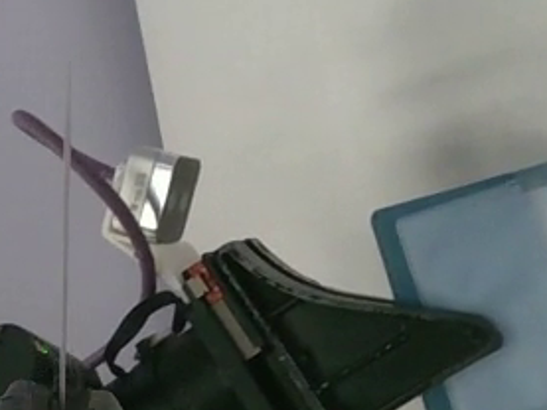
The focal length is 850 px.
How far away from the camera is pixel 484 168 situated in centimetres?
44.1

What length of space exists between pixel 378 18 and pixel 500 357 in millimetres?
198

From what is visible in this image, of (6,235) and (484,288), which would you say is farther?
(6,235)

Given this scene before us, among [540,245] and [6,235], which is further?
[6,235]

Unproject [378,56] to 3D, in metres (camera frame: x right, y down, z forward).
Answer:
(0.053, -0.081, 0.501)

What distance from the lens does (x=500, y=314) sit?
0.392 metres

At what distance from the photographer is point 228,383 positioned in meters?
0.377

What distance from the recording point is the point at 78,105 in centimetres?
86.5

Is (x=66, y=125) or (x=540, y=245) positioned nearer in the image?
(x=540, y=245)

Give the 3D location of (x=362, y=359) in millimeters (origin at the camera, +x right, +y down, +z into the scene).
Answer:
(37, 68, 383)

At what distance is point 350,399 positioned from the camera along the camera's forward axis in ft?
1.247

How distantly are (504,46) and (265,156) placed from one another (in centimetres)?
25.6

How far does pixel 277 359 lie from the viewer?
1.241 ft

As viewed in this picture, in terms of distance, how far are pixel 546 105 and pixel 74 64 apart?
572mm

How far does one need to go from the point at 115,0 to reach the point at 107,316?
1.076ft

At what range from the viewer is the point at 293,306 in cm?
38.6

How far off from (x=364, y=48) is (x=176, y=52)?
0.287 metres

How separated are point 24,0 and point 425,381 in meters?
0.629

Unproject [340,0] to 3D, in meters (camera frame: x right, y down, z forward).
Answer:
(0.035, -0.117, 0.522)

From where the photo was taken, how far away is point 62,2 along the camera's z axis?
865mm

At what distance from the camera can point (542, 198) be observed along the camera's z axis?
15.10 inches
